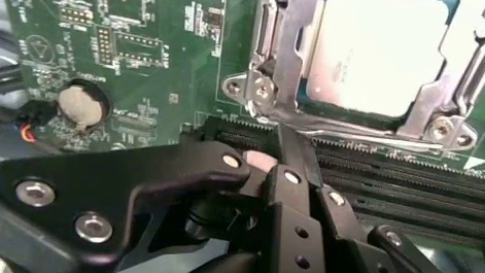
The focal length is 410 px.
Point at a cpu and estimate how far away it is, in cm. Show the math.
Position in the image: (375, 48)
Endpoints: (319, 35), (441, 67)
Apparent size = √((441 − 319)² + (67 − 35)²) = 126 px
Real size ≈ 4.4 cm
Depth = focal length × real size ÷ apparent size = 410 × 4.4 ÷ 126 = 14.3 cm
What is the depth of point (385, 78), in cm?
14.6
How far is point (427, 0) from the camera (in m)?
0.129
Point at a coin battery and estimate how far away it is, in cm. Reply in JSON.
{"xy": [83, 106], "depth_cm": 18.0}
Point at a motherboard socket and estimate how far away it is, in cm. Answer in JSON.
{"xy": [282, 38], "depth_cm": 14.5}
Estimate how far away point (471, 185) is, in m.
0.174
